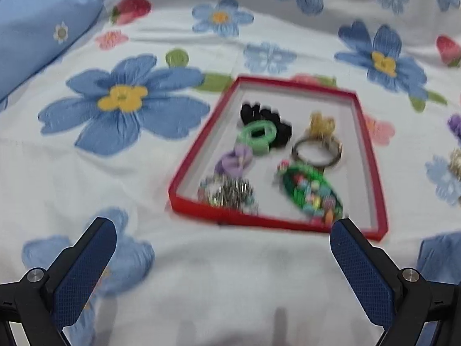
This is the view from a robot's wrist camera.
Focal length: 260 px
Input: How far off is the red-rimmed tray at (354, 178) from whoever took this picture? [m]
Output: 0.281 m, roughly.
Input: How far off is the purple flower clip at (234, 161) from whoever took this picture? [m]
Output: 0.291 m, roughly.
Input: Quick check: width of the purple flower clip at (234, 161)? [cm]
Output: It's about 3.1 cm across.
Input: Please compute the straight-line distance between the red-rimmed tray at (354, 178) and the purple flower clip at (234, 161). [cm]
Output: Looks like 14.9 cm.
